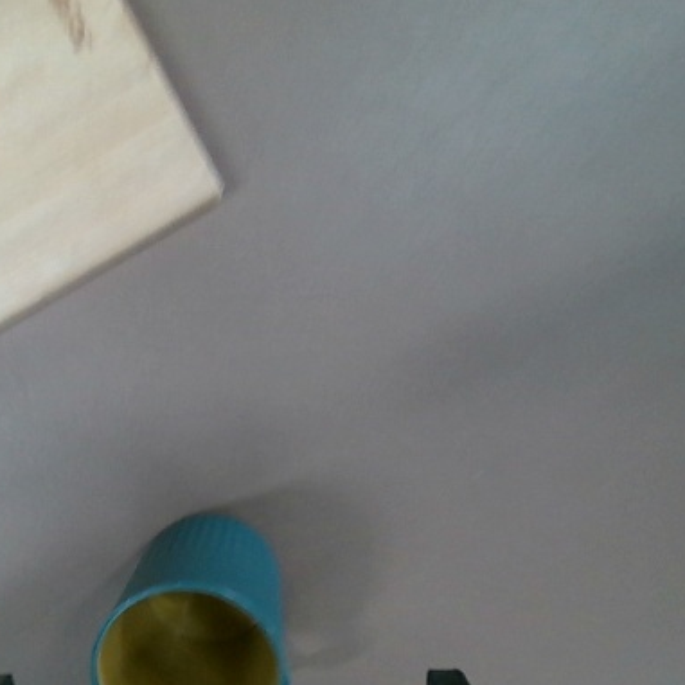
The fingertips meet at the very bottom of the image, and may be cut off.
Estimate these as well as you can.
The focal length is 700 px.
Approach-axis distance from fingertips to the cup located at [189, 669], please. 182 millimeters
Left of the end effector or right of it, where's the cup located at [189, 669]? left
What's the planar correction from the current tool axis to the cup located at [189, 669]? left 28 millimeters, down 84 millimeters
